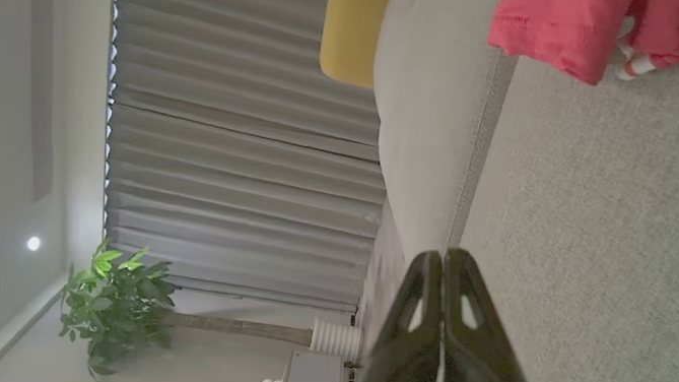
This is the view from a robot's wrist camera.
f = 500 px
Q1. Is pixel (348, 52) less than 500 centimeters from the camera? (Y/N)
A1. Y

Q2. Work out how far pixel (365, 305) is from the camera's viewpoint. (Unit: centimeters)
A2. It's 386.5 centimeters away.

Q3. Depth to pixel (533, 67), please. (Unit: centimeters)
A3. That's 32.6 centimeters.

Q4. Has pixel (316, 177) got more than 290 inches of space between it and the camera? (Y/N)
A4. N

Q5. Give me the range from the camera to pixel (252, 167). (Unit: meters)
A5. Around 3.969 meters.

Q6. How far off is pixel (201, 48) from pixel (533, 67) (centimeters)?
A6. I get 363.1 centimeters.

